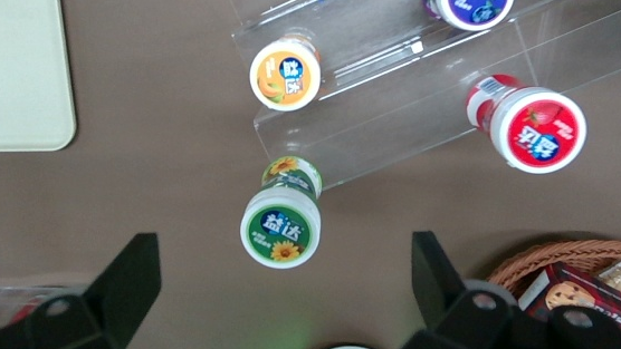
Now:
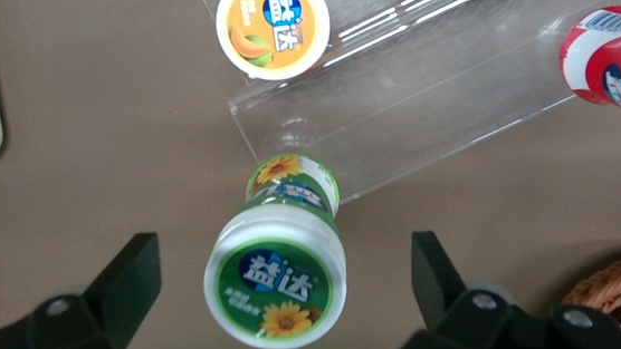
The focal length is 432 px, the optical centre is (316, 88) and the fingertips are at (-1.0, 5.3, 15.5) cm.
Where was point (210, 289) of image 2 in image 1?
[244, 232]
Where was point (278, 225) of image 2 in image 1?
[283, 198]
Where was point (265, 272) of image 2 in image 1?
[275, 223]
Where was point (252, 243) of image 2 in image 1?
[269, 207]
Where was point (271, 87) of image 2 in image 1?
[282, 113]
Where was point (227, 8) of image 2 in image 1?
[257, 66]
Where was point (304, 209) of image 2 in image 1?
[298, 190]
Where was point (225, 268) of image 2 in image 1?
[253, 220]
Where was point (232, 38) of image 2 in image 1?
[259, 84]
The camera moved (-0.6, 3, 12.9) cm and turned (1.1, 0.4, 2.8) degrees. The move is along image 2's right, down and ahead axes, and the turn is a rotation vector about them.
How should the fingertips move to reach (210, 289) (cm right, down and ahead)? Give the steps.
In image 1: (244, 232)
Lens distortion: small
With the camera's turn undone = (244, 232) rotated by (-1.1, -0.4, -2.8) degrees = (248, 245)
Parallax in y = 245 − 289 = -44 px
Pixels from centre = 245 − 88 = 157 px
Depth = (focal length × move down − pixels from centre × move ahead) / parallax = (432 × 3 − 157 × 12.9) / (-44) = (1296 − 2025.3) / (-44) = -729.3 / (-44) = 16.6 cm
Right of the camera = (x − centre x) × depth / focal length = (210 − 316) × 16.6 / 432 = -4.1 cm
Down from the camera = (y − centre y) × depth / focal length = (289 − 88) × 16.6 / 432 = 7.7 cm
Offset = (right, down, depth) − fingertips = (-4.1, 7.7, 16.6) − (-1.0, 5.3, 15.5) = (-3.1, 2.4, 1.1) cm
Between the fingers? no
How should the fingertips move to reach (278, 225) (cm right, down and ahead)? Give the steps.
In image 1: (283, 198)
Lens distortion: small, but the parallax is too slight for a reliable depth
Depth by eye ≈ 16.4 cm
Right of the camera = (x − centre x) × depth / focal length = (278 − 316) × 16.4 / 432 = -1.4 cm
Down from the camera = (y − centre y) × depth / focal length = (225 − 88) × 16.4 / 432 = 5.2 cm
Offset = (right, down, depth) − fingertips = (-1.4, 5.2, 16.4) − (-1.0, 5.3, 15.5) = (-0.4, -0.1, 0.9) cm
Between the fingers? maybe
